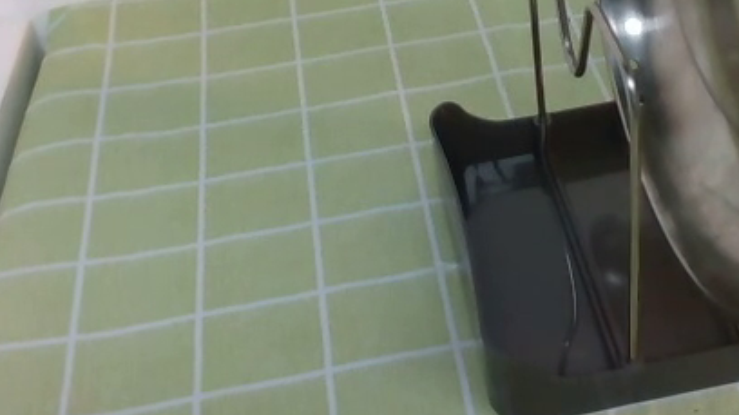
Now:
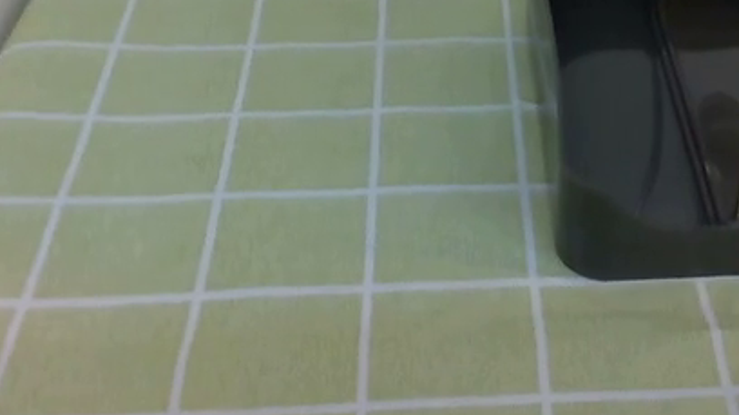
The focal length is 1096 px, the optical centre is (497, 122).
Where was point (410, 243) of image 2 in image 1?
out of view
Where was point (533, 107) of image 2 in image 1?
[454, 267]
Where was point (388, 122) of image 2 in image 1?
[333, 300]
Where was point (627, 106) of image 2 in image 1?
[533, 252]
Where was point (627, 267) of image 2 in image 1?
[550, 411]
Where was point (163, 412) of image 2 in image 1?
out of view
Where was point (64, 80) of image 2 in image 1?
[42, 304]
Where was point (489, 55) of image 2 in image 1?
[410, 220]
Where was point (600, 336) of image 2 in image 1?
out of view
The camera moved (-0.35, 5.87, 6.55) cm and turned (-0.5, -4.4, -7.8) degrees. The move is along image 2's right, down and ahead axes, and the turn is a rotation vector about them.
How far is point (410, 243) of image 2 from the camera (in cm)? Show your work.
Match in image 1: out of view, so can't triangulate
Depth ~ 32.2 cm
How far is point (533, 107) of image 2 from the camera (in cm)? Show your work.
Match in image 1: (454, 267)
Lens distortion: small
Corrected for the turn = (454, 267) rotated by (0.5, 4.4, 7.8) degrees = (519, 256)
Parallax in y = 256 - 107 = 149 px
Pixels from centre = 256 - 122 = 134 px
Depth = (focal length * move down - pixels from centre * move ahead) / parallax = (1096 * 5.87 - 134 * 6.55) / 149 = (6433.52 - 877.7) / 149 = 5555.82 / 149 = 37.3 cm
